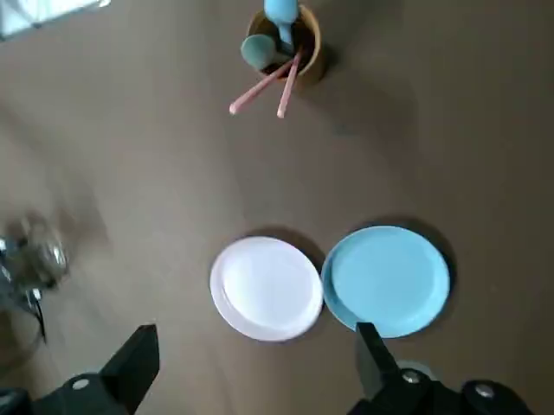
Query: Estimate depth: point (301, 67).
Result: 0.38m.
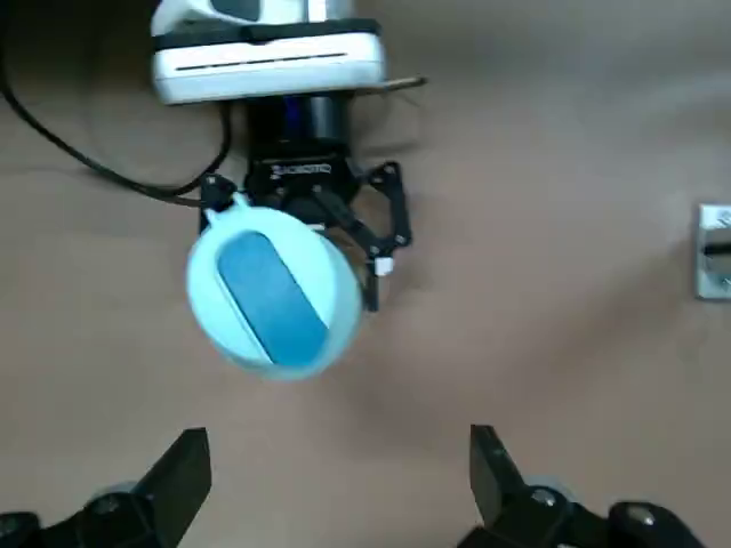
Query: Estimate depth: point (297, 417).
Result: 0.36m.
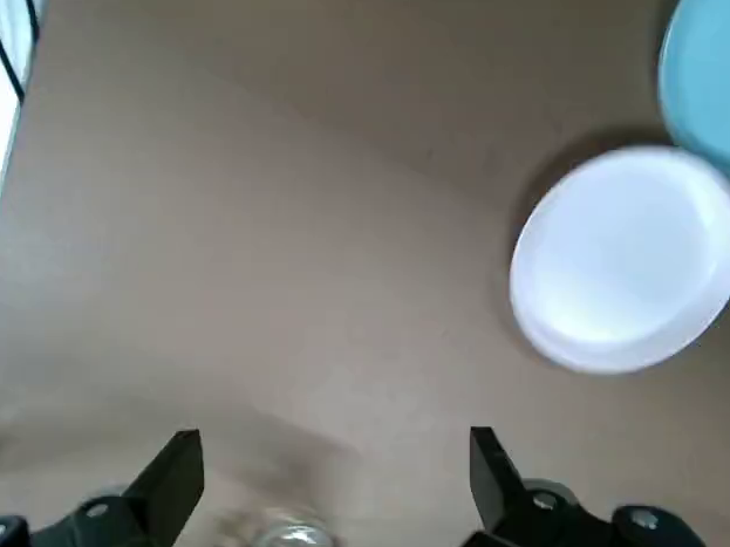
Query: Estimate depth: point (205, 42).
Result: 0.33m.
